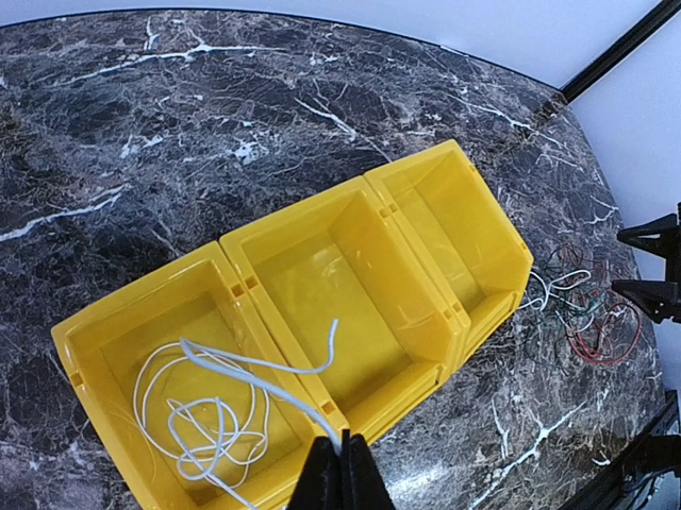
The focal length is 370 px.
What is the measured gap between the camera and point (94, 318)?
0.581ft

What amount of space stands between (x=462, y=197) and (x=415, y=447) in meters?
0.24

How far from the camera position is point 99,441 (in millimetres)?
213

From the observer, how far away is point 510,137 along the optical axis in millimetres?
499

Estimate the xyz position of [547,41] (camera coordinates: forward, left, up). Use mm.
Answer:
(557, -433, 431)

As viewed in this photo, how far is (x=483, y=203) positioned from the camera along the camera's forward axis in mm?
320

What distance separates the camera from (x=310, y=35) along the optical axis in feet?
1.41

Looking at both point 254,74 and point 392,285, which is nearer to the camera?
point 392,285

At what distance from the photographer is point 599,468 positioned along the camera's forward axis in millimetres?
355

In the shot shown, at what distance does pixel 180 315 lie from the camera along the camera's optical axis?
0.867 ft

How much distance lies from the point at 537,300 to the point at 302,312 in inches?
11.73

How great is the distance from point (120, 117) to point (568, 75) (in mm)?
888

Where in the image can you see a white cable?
(218, 420)

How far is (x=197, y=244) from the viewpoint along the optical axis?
11.51 inches

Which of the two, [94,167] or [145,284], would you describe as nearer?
[145,284]

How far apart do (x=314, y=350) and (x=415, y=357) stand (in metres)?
0.09

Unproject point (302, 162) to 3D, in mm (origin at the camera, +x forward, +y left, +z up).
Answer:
(354, 29, 94)

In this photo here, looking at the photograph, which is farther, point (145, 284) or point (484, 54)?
point (484, 54)
